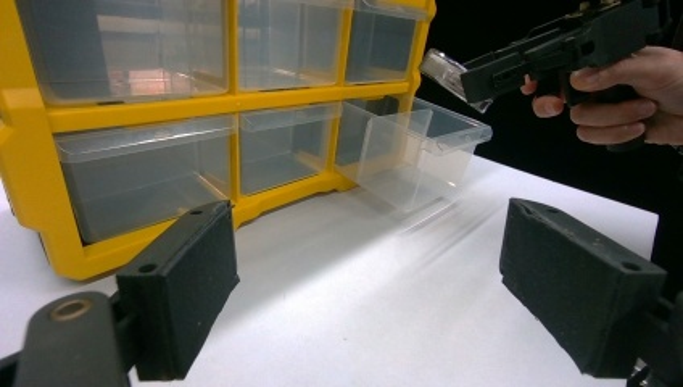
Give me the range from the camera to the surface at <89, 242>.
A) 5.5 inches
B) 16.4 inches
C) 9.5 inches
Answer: C
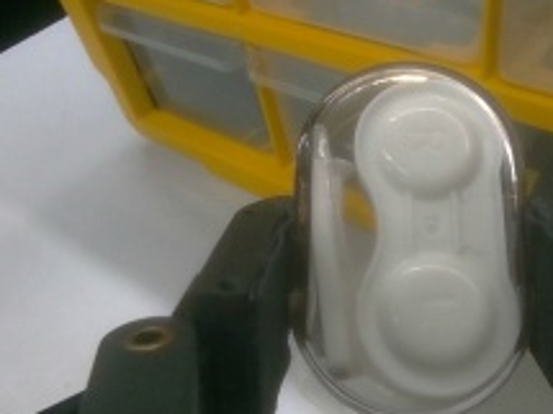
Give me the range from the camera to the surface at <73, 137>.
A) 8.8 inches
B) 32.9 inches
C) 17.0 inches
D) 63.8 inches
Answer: C
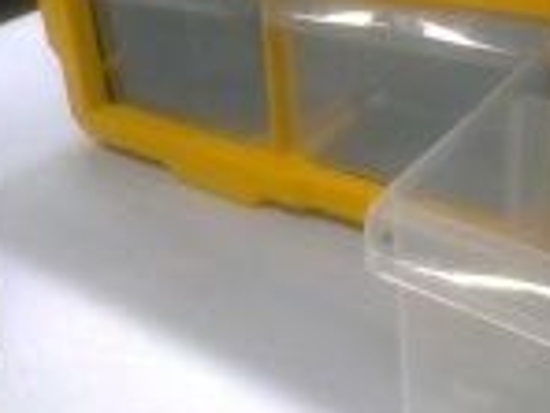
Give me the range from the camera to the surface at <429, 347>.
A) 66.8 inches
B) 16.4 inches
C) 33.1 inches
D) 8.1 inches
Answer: D
